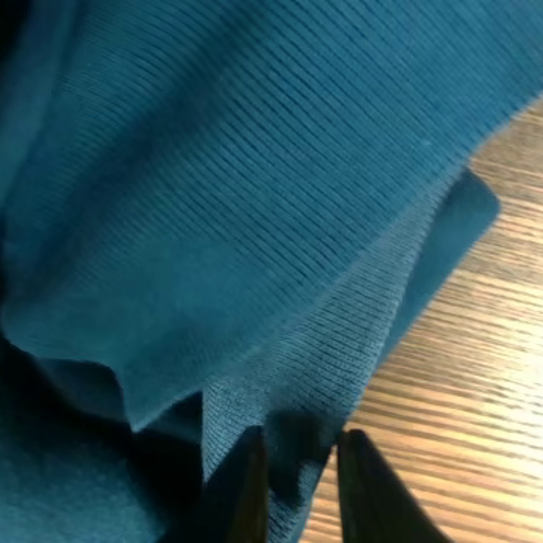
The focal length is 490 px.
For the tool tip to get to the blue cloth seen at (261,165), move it 8 mm left, 53 mm up and 9 mm forward.
